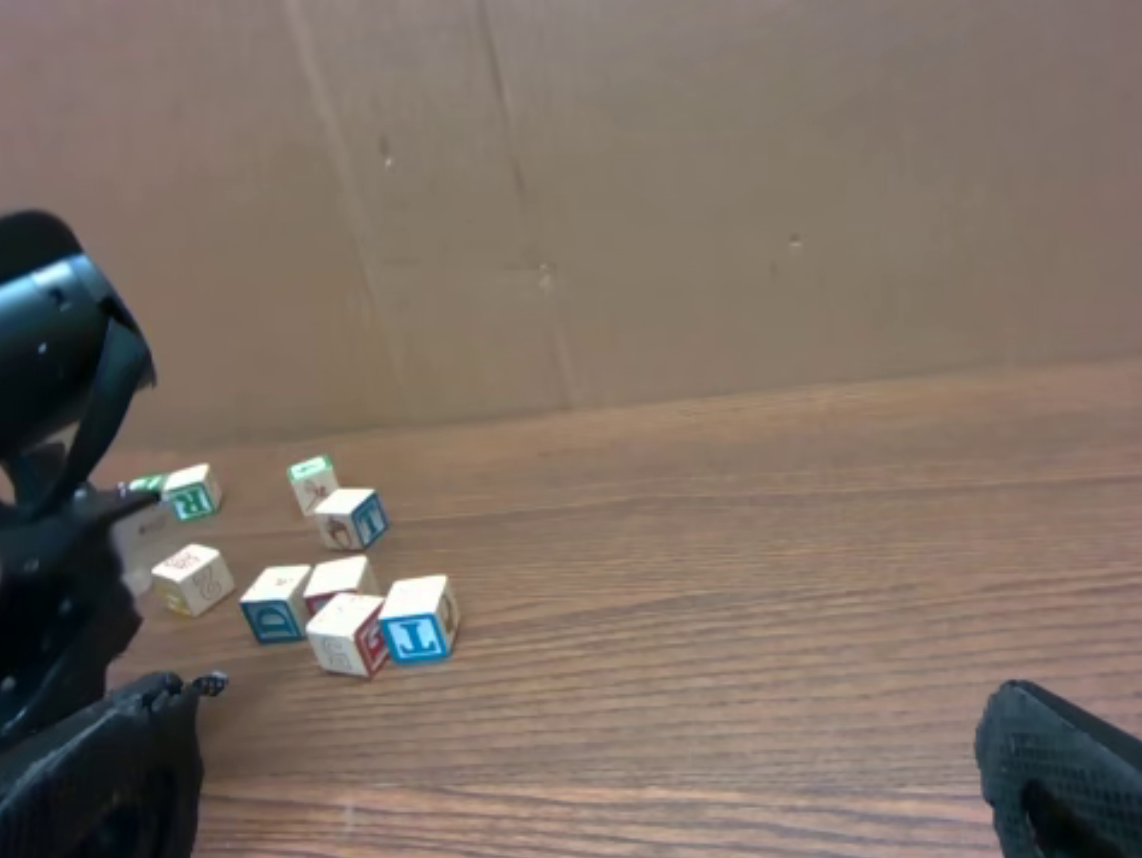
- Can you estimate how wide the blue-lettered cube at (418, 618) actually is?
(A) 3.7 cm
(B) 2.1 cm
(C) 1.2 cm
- A
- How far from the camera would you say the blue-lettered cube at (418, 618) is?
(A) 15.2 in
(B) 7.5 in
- A
